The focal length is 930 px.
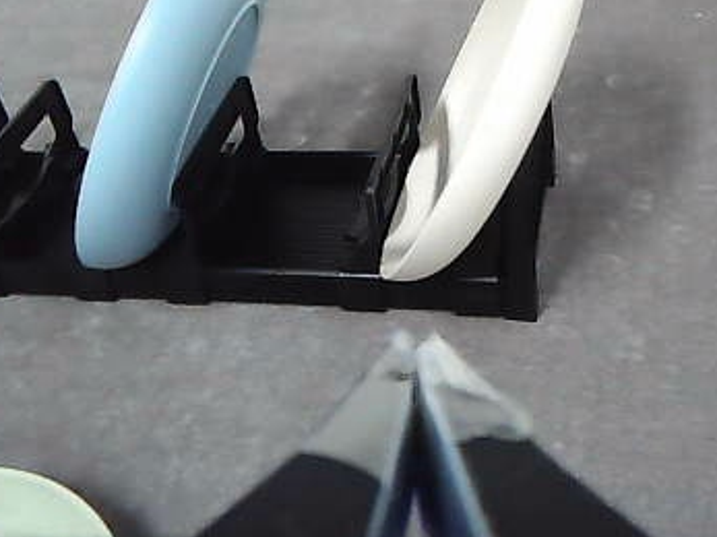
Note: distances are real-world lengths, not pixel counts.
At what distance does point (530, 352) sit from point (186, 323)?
183mm

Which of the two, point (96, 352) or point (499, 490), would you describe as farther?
point (96, 352)

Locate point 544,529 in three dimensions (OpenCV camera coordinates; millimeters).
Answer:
(16, 23, 83)

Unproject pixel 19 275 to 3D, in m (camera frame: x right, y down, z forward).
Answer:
(-0.190, 0.003, 0.542)

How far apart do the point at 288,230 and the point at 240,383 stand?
0.355 feet

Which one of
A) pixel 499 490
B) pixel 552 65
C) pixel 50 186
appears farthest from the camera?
pixel 50 186

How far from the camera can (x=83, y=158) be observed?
62.1 cm

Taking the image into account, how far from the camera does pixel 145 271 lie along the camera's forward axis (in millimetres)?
512

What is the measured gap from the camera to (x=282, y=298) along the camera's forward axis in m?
0.502

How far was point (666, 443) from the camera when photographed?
0.398 meters

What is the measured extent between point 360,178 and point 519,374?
0.177m

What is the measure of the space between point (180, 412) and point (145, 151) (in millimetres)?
130

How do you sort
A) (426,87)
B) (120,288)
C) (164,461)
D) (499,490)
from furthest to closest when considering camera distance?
(426,87) → (120,288) → (164,461) → (499,490)

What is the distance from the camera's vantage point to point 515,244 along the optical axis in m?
0.432

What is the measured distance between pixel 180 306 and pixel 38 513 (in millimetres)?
138

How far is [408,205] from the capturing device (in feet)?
1.668

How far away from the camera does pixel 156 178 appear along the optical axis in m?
0.434

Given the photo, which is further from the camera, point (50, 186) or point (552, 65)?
point (50, 186)

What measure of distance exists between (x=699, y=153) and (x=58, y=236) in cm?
37.8

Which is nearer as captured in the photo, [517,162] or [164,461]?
[517,162]

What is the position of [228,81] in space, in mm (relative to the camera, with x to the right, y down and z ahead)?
(-70, -101, 502)

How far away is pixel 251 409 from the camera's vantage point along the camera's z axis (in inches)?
17.93

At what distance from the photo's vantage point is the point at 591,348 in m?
0.443
